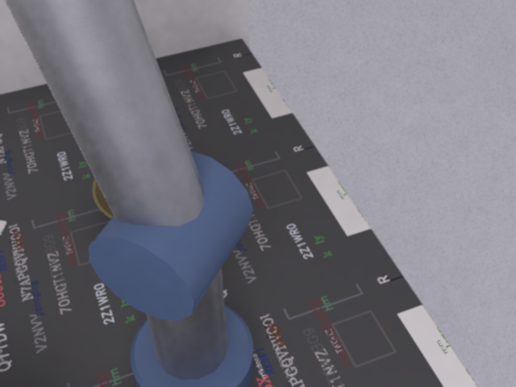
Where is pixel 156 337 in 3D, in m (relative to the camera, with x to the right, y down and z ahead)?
(-0.081, 0.115, 0.536)

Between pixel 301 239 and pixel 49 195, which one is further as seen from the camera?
pixel 49 195

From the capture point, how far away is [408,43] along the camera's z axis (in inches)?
103.23

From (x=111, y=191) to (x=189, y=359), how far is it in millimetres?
189

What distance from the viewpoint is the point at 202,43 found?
963mm

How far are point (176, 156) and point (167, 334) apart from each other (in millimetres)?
170

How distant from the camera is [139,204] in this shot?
41.8 cm

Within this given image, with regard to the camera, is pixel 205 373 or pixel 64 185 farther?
pixel 64 185

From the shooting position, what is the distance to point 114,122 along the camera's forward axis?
0.380 meters

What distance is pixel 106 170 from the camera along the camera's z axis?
40.3 cm

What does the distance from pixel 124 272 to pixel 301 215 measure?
0.321 metres

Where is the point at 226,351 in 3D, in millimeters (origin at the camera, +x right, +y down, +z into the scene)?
(-27, 138, 586)

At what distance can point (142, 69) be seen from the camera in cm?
37.6

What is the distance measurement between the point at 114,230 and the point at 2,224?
0.356 m

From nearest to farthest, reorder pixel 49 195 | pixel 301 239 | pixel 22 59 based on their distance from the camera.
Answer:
pixel 301 239
pixel 49 195
pixel 22 59

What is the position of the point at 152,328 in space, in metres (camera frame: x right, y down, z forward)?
(-0.084, 0.107, 0.533)

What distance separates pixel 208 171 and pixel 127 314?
0.816ft

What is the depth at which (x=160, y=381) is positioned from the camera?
0.567 m

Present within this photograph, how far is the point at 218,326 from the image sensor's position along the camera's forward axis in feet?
1.762

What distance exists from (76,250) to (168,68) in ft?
1.079

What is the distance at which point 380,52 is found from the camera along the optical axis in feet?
8.462

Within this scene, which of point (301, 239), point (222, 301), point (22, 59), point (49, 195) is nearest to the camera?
point (222, 301)

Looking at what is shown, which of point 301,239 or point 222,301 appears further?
point 301,239
